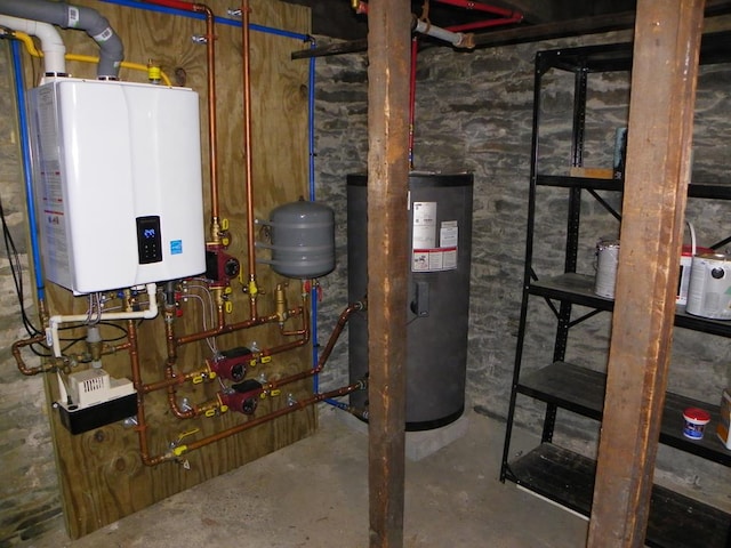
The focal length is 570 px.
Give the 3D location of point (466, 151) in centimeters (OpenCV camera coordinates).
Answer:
(55, -67, 310)

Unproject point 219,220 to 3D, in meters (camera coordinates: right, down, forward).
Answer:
(-0.65, -0.24, 2.52)

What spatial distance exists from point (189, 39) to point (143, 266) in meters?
1.01

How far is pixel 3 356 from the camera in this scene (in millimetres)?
2109

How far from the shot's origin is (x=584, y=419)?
2.89 meters

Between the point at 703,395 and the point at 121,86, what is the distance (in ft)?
8.65

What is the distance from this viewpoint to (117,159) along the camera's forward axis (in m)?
1.88

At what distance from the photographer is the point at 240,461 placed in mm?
2875

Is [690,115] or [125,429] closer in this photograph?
[690,115]

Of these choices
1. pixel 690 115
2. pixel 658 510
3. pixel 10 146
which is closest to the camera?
pixel 690 115

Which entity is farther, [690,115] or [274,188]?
[274,188]

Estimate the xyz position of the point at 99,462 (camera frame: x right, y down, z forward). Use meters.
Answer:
(-1.12, 0.79, 2.38)

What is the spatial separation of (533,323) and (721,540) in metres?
1.23

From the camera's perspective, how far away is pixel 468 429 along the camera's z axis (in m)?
3.20

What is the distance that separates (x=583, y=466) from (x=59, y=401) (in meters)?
2.34

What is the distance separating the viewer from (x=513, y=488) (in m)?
2.69

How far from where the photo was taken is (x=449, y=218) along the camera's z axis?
8.88ft

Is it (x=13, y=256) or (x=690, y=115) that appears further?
(x=13, y=256)

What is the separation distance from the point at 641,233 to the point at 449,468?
2073 mm

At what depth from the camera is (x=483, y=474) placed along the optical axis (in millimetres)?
2793

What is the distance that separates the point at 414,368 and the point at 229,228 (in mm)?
1137

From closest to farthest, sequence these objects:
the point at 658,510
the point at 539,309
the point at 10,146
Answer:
the point at 10,146
the point at 658,510
the point at 539,309

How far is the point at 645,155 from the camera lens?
3.38 ft
